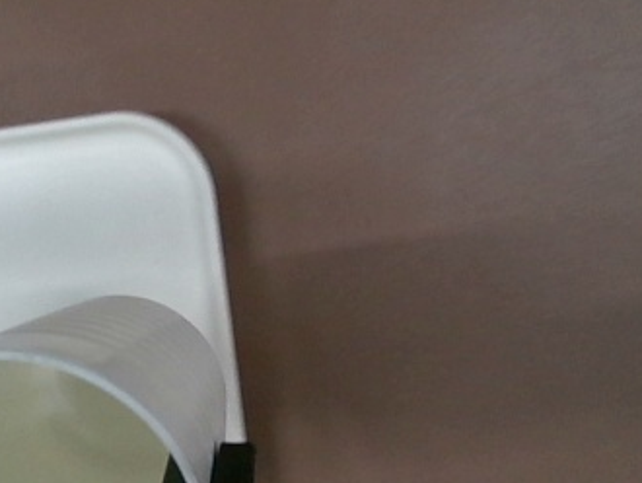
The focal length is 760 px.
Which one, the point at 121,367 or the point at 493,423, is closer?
the point at 121,367

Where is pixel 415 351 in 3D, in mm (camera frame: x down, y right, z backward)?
(39, 33, -272)

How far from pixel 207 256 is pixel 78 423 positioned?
0.073m

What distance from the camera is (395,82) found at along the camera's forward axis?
0.263 m

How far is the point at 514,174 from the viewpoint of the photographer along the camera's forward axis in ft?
0.866

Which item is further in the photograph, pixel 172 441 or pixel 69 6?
pixel 69 6

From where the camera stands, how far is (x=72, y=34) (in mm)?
266

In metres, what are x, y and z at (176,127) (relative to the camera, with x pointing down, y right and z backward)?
(-0.041, -0.053, -0.268)

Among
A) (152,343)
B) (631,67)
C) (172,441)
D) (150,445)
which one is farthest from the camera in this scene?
(631,67)

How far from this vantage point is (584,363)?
27.0cm

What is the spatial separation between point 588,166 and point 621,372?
7.2 cm

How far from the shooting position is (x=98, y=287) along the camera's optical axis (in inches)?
10.64

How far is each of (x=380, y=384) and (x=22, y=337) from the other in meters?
0.147

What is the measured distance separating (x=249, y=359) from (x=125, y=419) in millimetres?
62

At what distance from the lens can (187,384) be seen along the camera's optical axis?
172 millimetres

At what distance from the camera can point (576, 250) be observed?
0.266 m

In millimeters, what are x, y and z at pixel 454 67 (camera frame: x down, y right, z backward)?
(-60, 45, -261)

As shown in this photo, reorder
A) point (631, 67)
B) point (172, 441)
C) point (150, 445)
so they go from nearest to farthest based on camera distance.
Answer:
point (172, 441)
point (150, 445)
point (631, 67)

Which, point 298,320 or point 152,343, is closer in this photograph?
point 152,343

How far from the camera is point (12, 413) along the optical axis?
0.663 feet

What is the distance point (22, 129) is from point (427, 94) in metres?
0.144

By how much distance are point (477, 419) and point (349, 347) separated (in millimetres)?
51

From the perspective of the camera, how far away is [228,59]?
10.40 inches
